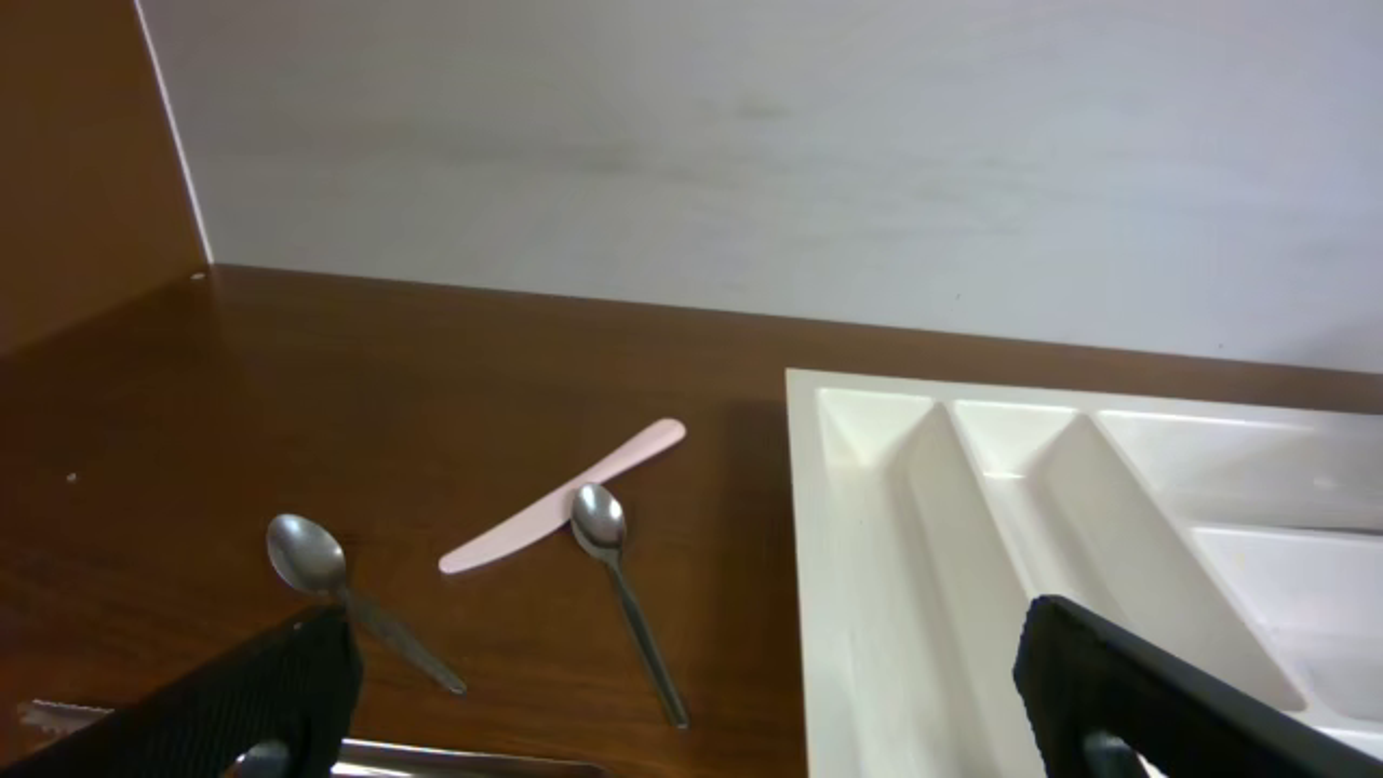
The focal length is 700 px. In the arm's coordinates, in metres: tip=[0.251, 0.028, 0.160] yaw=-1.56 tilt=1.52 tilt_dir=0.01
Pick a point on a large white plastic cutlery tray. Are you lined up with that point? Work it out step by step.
Large white plastic cutlery tray: at (867, 565)
Going straight down, the gripper lands: below the image
Gap right in the image ≈ 0.097 m
Gap up in the image ≈ 0.202 m
Image right, in the arm's axes = (cos(yaw), sin(yaw)) = (cos(-1.56), sin(-1.56)) = (0.011, -1.000)
Image up, in the arm's axes = (-sin(yaw), cos(yaw)) = (1.000, 0.011)
Move = gap right * image right + gap up * image up = 0.097 * (0.011, -1.000) + 0.202 * (1.000, 0.011) = (0.203, -0.095) m
Goal = tip + move = (0.251, 0.028) + (0.203, -0.095) = (0.454, -0.067) m
Distance to move = sqrt(0.203^2 + (-0.095)^2) = 0.224 m
Lined up (within 0.02 m)? 0.224 >= 0.02, so no
